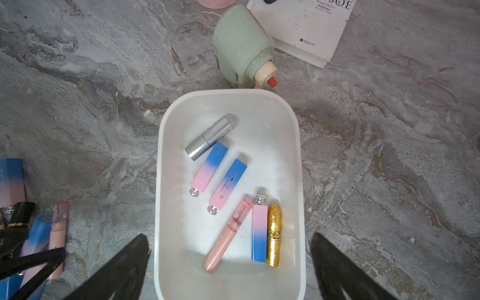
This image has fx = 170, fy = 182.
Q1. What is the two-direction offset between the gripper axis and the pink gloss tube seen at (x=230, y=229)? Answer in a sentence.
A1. Shift 0.2 cm left and 11.3 cm down.

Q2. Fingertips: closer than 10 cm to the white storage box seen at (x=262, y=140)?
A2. nope

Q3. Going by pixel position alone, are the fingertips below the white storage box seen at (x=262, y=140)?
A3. Yep.

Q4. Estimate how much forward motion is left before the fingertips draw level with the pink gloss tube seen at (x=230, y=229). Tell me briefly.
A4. About 10.1 cm.

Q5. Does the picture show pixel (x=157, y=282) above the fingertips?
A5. Nope.

